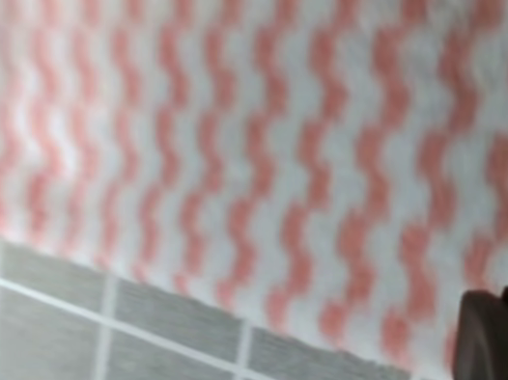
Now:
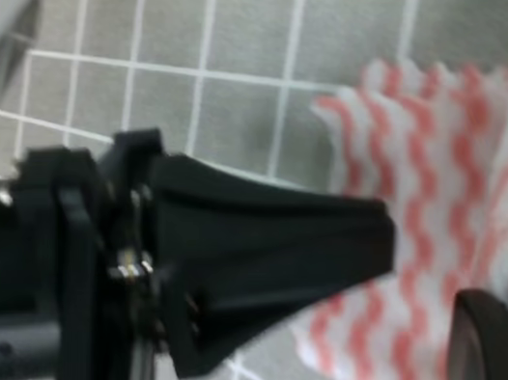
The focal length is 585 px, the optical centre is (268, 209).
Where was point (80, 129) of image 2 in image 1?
out of view
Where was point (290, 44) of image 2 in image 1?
out of view
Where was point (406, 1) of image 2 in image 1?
out of view
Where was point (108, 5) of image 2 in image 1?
out of view
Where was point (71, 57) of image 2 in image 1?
out of view
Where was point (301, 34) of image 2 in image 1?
out of view
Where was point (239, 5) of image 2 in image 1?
out of view
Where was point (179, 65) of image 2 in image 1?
out of view
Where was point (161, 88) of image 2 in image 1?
out of view
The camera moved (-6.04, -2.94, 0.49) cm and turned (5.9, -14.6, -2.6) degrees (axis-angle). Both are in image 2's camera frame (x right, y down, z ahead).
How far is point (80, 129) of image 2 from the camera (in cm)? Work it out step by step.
Match in image 1: out of view, so can't triangulate
Estimated depth ≈ 31.3 cm
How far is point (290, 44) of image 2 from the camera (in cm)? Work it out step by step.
Match in image 1: out of view, so can't triangulate
Estimated depth ≈ 22.7 cm
